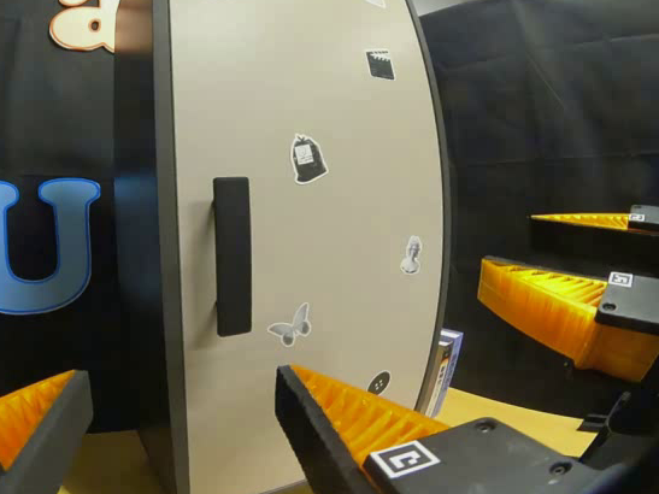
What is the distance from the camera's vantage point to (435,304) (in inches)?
18.89

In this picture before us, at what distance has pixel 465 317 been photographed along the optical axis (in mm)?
1374

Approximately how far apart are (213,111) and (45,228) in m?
0.50

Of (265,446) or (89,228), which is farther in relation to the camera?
(89,228)

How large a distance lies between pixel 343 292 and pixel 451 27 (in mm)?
1302

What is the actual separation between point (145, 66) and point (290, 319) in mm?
293

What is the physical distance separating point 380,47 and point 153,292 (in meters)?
0.38

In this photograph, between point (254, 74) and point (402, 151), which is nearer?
point (254, 74)

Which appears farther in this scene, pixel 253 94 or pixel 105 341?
pixel 105 341

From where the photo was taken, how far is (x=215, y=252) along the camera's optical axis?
0.30 m

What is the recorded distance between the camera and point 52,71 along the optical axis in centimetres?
51.5

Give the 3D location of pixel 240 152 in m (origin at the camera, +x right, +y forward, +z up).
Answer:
(-0.071, 0.301, 0.088)

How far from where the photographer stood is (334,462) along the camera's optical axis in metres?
0.09

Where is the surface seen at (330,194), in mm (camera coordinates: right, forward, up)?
(2, 358, 54)

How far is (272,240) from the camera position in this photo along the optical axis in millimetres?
327

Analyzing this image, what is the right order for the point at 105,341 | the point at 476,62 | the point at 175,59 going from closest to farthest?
the point at 175,59
the point at 105,341
the point at 476,62

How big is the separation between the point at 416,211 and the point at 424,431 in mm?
347

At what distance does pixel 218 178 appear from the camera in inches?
10.35

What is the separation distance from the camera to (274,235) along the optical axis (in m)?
0.33

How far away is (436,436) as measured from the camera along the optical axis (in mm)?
97

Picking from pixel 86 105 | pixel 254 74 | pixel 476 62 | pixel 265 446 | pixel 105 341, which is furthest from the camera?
pixel 476 62

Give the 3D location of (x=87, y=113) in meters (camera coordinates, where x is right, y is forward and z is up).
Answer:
(-0.446, 0.581, 0.287)

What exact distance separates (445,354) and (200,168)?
0.56 meters
